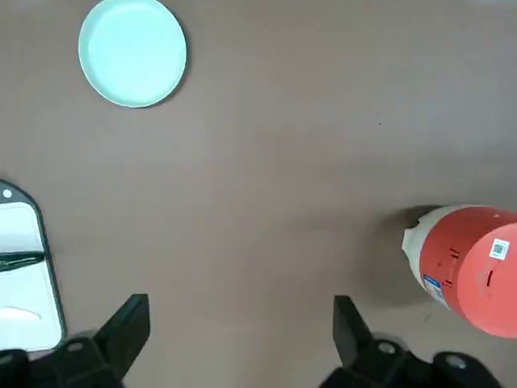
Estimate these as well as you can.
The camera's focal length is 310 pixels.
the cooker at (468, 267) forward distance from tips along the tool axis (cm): 26.0
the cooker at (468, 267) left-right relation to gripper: right
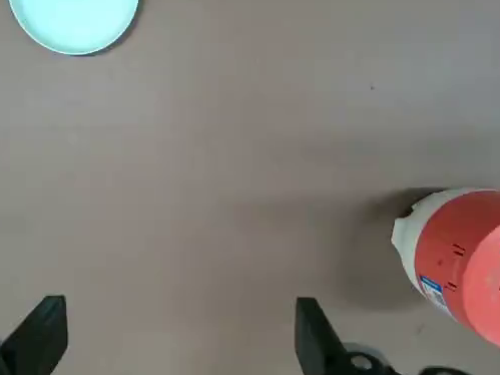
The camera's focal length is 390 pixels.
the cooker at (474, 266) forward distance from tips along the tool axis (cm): 26.8
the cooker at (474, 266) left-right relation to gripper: right
